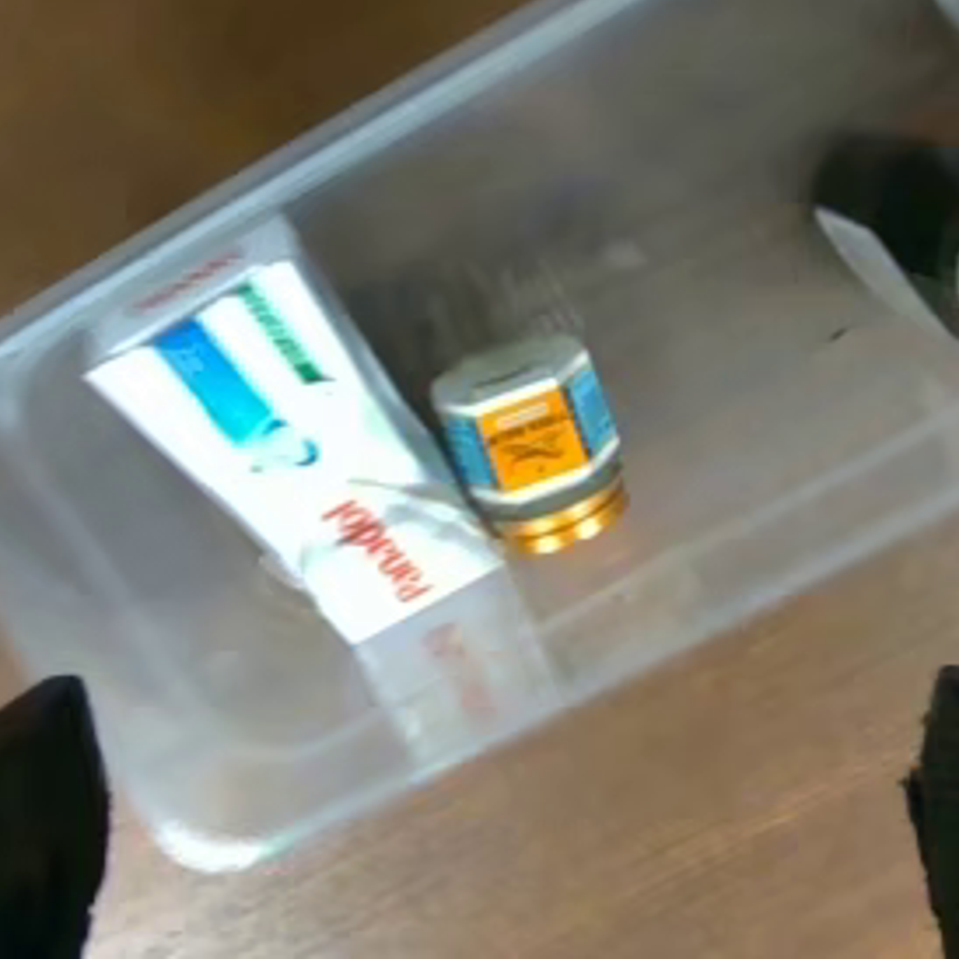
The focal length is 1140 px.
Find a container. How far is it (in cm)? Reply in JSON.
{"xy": [600, 148], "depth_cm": 32.7}
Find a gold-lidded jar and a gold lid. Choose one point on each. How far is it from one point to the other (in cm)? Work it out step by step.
Gold-lidded jar: at (523, 411), depth ≈ 29.6 cm
Gold lid: at (537, 537), depth ≈ 30.9 cm
Difference across the image ≈ 3.5 cm
Depth difference = 30.9 − 29.6 = 1.3 cm
Distance = √(difference across the image² + depth difference²) = √(3.5² + 1.3²) = 3.7 cm
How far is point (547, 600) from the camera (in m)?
0.35
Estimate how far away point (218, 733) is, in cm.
35.9
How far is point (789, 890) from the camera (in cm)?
37.5
